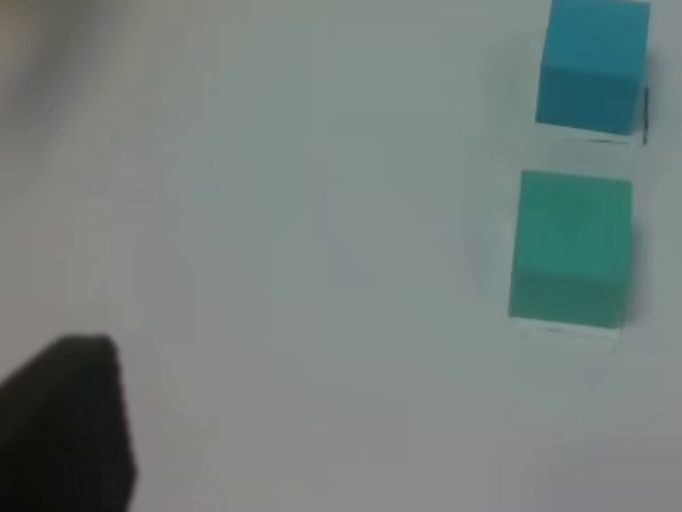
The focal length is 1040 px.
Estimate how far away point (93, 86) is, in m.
0.451
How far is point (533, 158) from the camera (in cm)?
42.9
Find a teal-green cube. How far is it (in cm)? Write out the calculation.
Pixel: (569, 247)
Edge pixels: (567, 324), (582, 177)
Span in pixels = √((582 − 567)² + (324 − 177)²) = 148 px
Real span ≈ 5.4 cm
Distance from the camera = focal length × real span / span in pixels = 1040 × 5.4 / 148 = 37.9 cm
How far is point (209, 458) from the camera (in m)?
0.352
